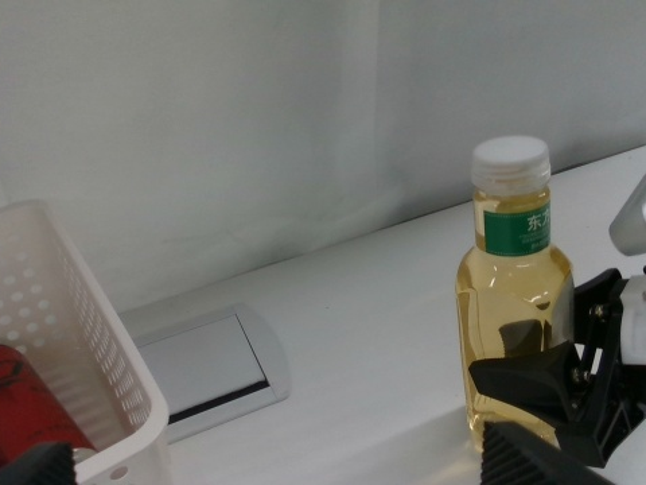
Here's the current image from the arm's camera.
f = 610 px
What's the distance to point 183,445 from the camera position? I'd estimate 44.2 centimeters.
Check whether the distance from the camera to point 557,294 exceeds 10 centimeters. Yes.
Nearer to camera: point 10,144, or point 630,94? Looks like point 10,144.
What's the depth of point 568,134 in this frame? About 68.1 centimeters from the camera.
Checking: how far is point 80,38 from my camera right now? I'd estimate 41.2 centimeters.
